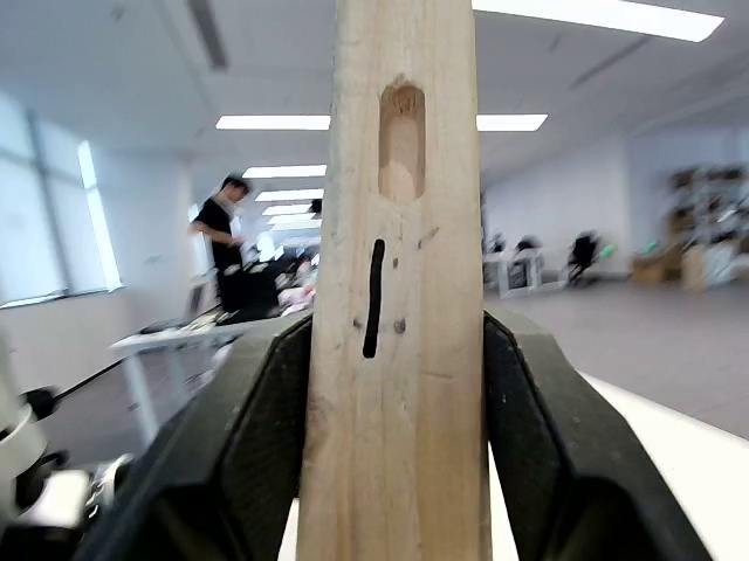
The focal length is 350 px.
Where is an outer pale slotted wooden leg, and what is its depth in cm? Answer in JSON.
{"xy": [393, 490], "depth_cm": 7.4}
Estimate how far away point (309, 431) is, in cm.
7.6
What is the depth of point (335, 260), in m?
0.084
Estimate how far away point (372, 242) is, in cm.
8.4
